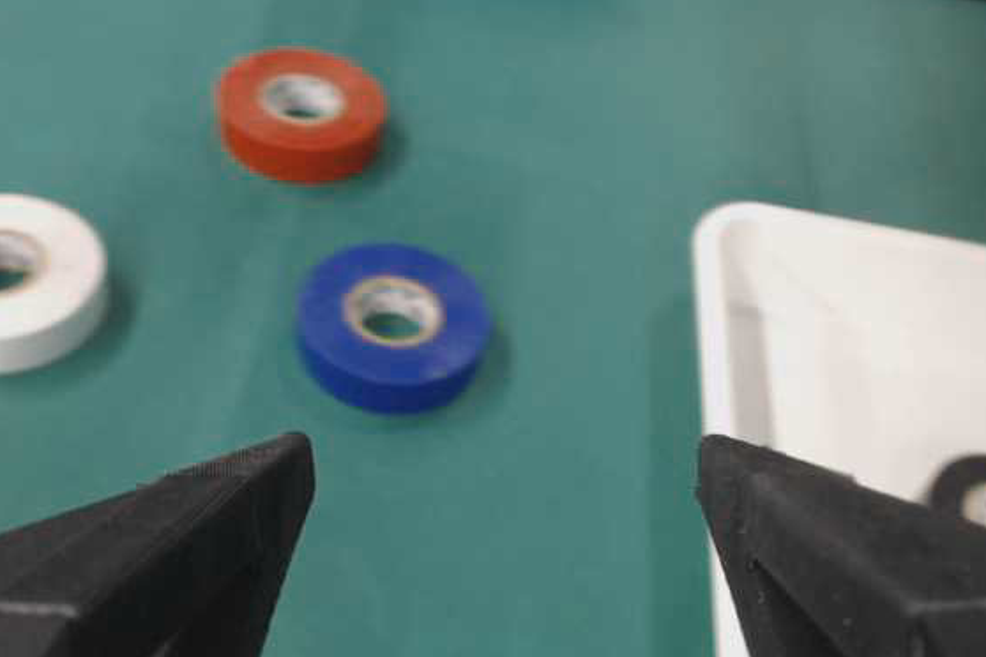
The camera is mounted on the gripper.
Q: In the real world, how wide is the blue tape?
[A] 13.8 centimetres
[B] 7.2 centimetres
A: [B]
